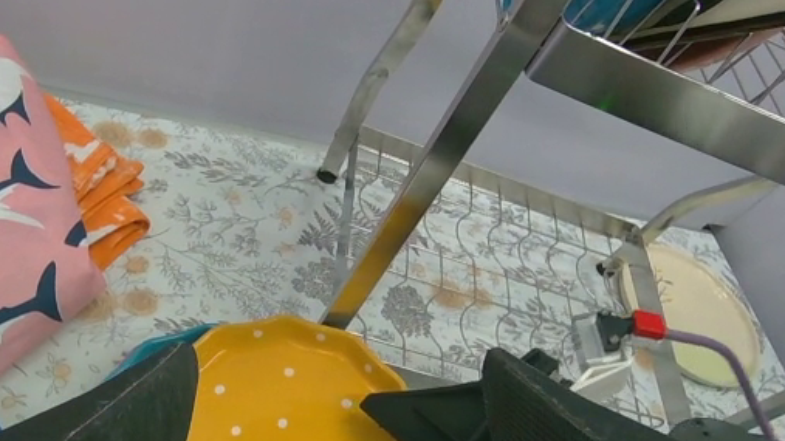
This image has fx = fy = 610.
<question>which way to slide the dish rack at [719, 104] so it lines up with the gripper, left or right in the photo?</question>
<answer>Left.</answer>
<question>Would a 40 centimeters advance along the gripper axis move the fingertips beyond the level of the dish rack at [719, 104]?</question>
<answer>Yes.</answer>
